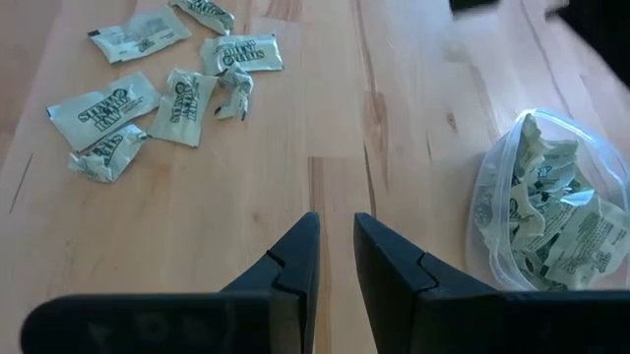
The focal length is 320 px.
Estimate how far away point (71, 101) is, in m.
0.200
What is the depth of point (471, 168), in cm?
25.8
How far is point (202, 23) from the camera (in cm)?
24.8
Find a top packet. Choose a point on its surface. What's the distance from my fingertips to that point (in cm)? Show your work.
Where the fingertips would meet: at (343, 229), depth ≈ 10.9 cm
Top packet: at (252, 50), depth ≈ 24.8 cm
Ahead = object depth - fingertip depth = 24.8 - 10.9 = 13.9 cm
Right of the fingertips ≈ -5.7 cm
Down from the fingertips ≈ -11.5 cm
Straight-line distance = sqrt(ahead^2 + right^2 + down^2) = sqrt(13.9^2 + (-5.7)^2 + (-11.5)^2) = 18.9 cm
